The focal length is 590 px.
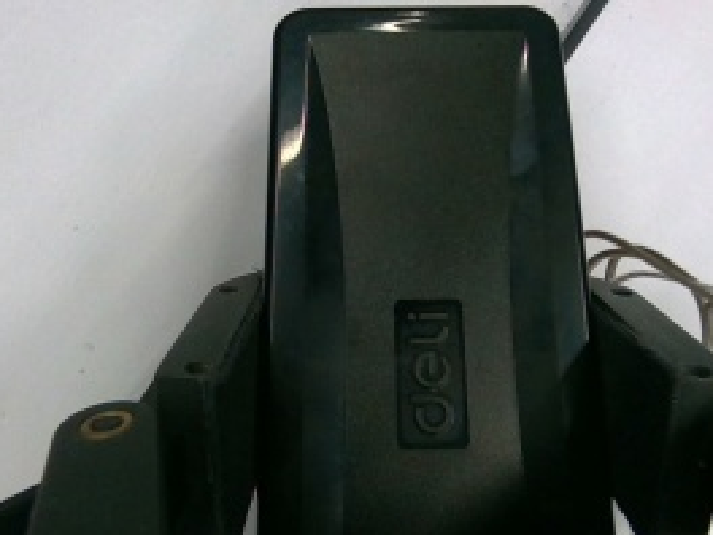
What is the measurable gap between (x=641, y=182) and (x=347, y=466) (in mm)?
90

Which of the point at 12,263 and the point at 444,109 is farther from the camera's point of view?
the point at 12,263

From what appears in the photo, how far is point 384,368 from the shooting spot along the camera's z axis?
0.074 metres

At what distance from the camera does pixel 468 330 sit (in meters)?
0.075

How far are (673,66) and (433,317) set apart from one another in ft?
0.310

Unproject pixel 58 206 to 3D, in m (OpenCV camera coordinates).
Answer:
(-0.070, -0.014, 0.138)

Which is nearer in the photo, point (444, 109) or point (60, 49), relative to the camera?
point (444, 109)

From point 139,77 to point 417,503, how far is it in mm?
122

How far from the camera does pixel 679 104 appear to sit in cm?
12.6

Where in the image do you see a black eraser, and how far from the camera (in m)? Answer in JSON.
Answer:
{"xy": [430, 309], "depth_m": 0.076}

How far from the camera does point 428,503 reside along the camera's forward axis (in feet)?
0.227

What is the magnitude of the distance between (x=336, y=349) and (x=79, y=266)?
8.4cm

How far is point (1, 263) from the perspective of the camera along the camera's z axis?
0.445 feet

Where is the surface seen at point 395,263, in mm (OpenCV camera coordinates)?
(5, 0, 78)

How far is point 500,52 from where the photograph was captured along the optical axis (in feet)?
0.290

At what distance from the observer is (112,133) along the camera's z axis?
0.465 feet

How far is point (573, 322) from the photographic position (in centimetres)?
7.7
